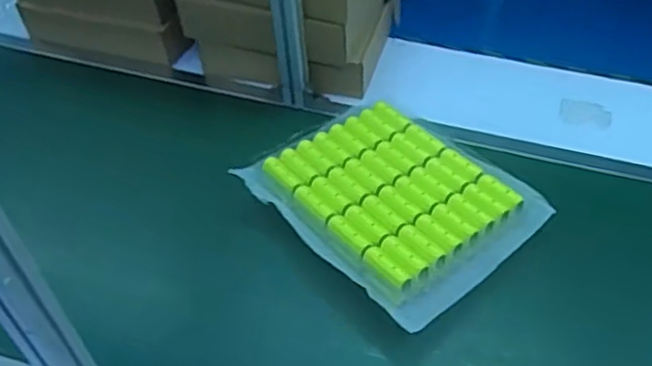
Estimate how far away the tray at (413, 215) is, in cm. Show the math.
Opposite edges: (300, 135), (477, 287)
Real span ≈ 35.7 cm
Span in pixels = sqrt((477 - 300)^2 + (287 - 135)^2) = 233 px
Focal length ≈ 650 px
Depth = focal length * real span / span in pixels = 650 * 35.7 / 233 = 99.6 cm
